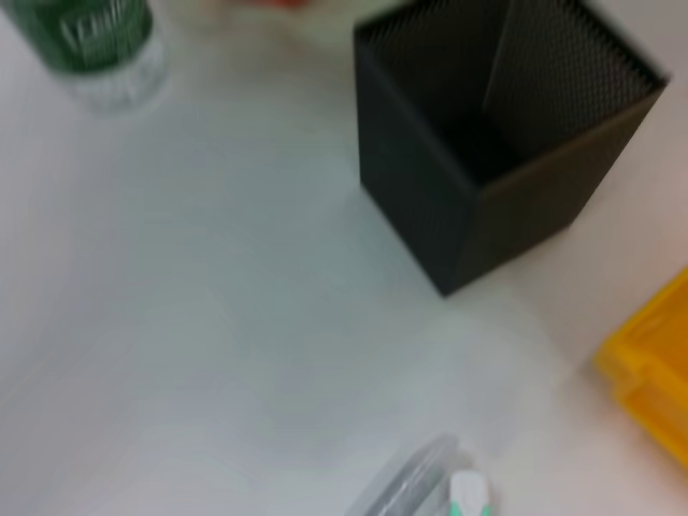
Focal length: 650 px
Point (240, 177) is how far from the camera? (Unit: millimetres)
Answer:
~321 mm
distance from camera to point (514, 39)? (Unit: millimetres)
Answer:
~258 mm
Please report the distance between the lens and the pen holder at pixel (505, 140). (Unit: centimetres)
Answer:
~31.0 cm
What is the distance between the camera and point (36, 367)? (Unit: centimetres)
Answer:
~28.8 cm
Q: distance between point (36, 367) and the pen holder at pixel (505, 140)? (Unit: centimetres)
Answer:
~23.7 cm
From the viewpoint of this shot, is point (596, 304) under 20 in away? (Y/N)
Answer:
Y
